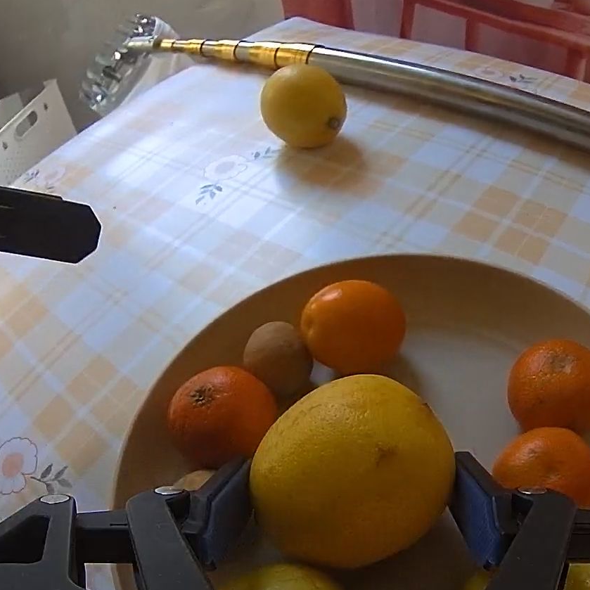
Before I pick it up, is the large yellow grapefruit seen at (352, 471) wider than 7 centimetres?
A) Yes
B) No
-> B
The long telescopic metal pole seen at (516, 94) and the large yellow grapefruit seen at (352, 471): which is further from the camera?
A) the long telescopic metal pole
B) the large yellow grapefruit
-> A
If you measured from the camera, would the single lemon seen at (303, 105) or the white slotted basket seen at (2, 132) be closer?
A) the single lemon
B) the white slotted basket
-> A
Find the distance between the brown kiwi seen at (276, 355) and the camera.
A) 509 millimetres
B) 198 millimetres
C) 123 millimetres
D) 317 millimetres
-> B
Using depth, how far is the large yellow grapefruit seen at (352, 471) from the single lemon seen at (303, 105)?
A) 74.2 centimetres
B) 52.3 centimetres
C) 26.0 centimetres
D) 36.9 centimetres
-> C
